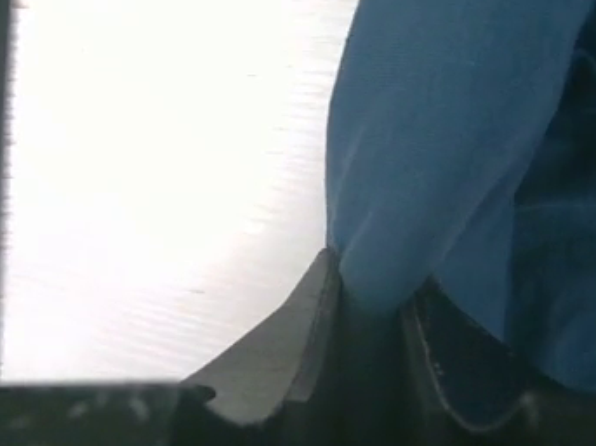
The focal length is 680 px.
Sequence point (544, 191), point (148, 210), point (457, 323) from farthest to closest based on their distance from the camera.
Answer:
point (148, 210) → point (544, 191) → point (457, 323)

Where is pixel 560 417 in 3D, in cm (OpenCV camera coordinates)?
(1.3, 1.0, 3.2)

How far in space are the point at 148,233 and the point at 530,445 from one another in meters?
0.20

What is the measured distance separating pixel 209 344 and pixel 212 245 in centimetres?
3.6

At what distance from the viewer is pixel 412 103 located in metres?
0.13

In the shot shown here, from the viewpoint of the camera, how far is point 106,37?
215mm

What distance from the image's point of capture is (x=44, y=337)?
25.4 cm

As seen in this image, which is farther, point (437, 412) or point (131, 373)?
point (131, 373)

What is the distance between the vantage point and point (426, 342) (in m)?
0.09

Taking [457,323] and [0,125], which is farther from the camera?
[0,125]

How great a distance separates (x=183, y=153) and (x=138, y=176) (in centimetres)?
1.8

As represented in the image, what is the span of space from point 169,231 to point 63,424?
199mm

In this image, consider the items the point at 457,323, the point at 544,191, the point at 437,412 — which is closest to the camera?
the point at 437,412

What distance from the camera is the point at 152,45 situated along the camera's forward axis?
0.21 metres

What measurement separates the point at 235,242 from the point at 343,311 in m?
0.11

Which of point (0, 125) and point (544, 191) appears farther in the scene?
point (0, 125)

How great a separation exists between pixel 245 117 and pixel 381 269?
105 mm

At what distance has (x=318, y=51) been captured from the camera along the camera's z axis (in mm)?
199

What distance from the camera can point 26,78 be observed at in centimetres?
22.6

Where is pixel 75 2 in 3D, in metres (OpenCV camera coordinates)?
(-0.070, -0.070, 0.214)

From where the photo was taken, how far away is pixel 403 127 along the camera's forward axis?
0.13 metres

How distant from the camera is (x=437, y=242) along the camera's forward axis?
0.12 metres

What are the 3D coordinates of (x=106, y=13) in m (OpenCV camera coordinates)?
(-0.060, -0.067, 0.212)
